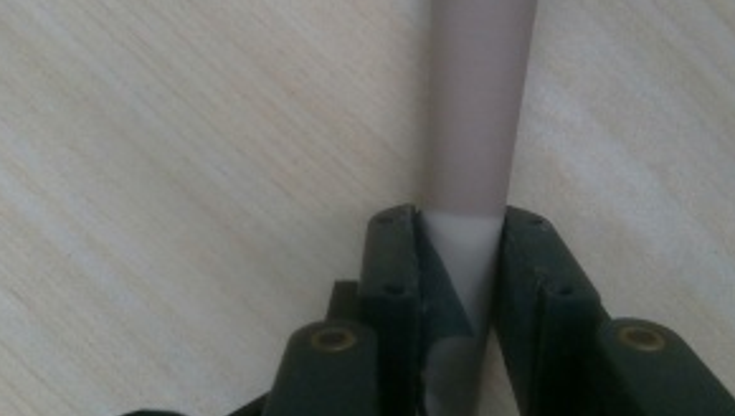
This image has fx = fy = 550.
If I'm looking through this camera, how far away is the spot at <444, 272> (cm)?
about 9.0 cm
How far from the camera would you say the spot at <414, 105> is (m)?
about 0.117 m
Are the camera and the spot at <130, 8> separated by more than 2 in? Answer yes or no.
yes
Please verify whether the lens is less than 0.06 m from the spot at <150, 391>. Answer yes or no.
no
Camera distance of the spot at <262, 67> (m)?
about 0.118 m
